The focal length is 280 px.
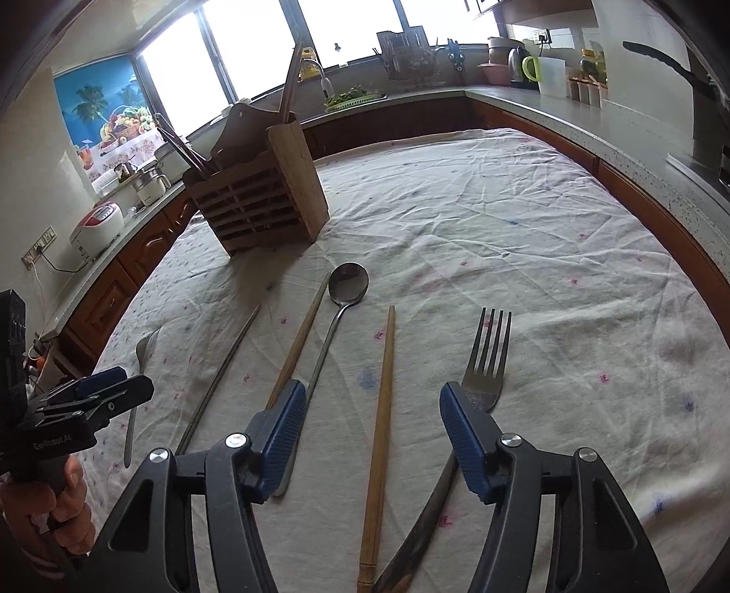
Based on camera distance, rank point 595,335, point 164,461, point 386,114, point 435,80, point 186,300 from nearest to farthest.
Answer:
point 164,461 → point 595,335 → point 186,300 → point 386,114 → point 435,80

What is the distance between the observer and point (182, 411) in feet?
0.612

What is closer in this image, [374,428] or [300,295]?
[374,428]

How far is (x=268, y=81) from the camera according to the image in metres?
1.390

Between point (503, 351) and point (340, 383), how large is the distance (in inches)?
4.05

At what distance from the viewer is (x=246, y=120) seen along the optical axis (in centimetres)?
25.4

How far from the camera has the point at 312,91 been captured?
1.291 m

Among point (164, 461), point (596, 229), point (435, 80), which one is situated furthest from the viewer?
point (435, 80)

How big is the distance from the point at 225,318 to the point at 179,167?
5.986 feet

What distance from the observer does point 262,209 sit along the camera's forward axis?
0.282 meters

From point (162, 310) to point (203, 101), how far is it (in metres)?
2.242

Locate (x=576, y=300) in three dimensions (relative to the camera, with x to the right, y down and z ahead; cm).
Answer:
(14.6, -0.9, 16.2)

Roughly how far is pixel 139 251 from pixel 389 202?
117.4cm

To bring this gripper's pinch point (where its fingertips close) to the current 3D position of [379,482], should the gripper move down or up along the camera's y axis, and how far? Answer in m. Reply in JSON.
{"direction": "down", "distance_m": 0.049}

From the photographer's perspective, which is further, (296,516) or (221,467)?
(296,516)

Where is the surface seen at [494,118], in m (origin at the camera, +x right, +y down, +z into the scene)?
(0.396, -0.620, 0.675)

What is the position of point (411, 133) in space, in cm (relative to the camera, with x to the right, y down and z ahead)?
(18.1, -80.0, 106.5)

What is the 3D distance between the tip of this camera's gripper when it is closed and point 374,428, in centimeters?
3.3

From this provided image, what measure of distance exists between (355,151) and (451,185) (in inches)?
10.62

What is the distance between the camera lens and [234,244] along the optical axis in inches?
13.12

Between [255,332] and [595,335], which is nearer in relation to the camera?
[595,335]

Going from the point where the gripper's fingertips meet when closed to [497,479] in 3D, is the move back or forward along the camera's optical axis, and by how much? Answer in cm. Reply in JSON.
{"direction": "back", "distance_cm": 6.6}

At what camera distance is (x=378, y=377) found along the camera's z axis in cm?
17.0

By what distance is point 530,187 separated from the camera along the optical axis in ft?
0.907

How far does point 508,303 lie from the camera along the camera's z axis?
0.179m

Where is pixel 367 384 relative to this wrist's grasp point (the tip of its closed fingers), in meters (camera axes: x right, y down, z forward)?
(-0.003, 0.007, 0.039)

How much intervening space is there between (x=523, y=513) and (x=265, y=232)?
0.340m
